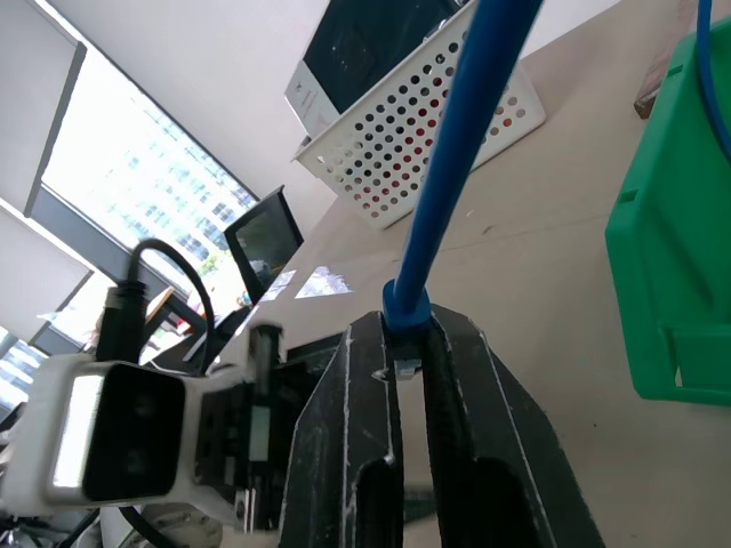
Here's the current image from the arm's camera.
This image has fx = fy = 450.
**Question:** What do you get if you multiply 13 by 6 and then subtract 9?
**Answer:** The result is 69.

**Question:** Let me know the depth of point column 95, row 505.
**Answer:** 13 centimetres

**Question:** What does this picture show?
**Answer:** Your black gripper is holding the end of a blue cable over a pale tabletop, with a white perforated basket and a green plastic container nearby.

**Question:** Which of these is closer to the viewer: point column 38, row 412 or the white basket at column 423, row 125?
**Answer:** Point column 38, row 412

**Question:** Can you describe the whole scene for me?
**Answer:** The view is tilted, showing a pale table with a white basket full of round holes and a green plastic container on it. Your black gripper jaws are closed on a blue cable in the foreground, beside a white and black device with a black cable. In the background there are bright windows, a building outside and a dark chair.

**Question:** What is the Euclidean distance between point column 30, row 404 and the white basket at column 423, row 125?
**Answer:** 42 centimetres

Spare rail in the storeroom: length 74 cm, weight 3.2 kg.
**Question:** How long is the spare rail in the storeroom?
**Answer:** 74 cm

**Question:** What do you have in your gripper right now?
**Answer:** A blue cable's end

